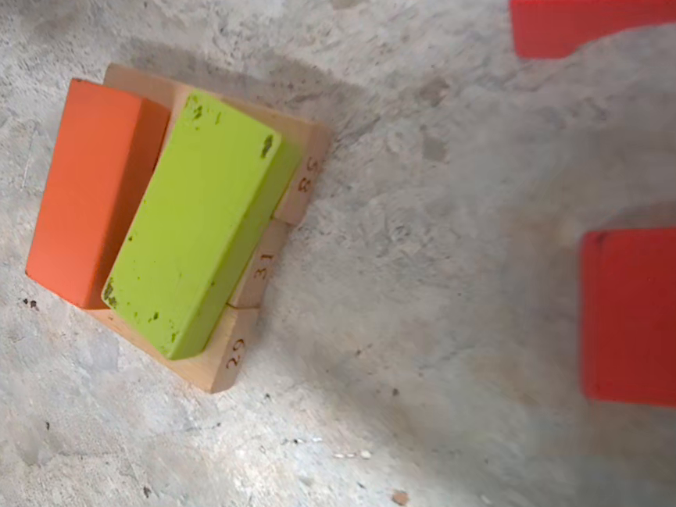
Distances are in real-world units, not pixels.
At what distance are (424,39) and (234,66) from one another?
0.177ft

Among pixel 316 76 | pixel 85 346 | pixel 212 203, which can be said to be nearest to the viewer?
pixel 212 203

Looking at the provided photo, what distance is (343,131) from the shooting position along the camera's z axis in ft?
0.50

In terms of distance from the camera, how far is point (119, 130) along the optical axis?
140 mm

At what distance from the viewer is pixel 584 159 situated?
135mm

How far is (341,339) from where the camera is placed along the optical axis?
0.15m

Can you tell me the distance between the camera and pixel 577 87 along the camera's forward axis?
0.14 m

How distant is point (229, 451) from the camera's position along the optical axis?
0.16 meters

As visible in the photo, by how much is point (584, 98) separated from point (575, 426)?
2.59 inches

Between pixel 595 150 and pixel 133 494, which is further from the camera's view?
pixel 133 494

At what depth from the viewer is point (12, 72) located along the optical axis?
194 mm

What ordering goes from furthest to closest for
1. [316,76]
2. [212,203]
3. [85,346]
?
[85,346], [316,76], [212,203]

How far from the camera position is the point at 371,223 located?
14.8 cm

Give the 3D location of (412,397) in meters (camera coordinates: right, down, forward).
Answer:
(0.017, 0.034, 0.143)

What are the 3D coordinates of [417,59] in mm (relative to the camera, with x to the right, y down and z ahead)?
(17, -45, 147)

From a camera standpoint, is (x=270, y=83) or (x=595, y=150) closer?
(x=595, y=150)

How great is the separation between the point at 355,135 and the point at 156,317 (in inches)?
2.76

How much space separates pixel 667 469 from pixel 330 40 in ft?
0.39

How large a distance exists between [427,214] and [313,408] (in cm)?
5.7

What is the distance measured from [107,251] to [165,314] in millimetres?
28

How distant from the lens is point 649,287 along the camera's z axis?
117 mm

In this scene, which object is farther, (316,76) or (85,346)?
(85,346)

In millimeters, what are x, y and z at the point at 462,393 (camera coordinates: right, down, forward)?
(27, 32, 139)
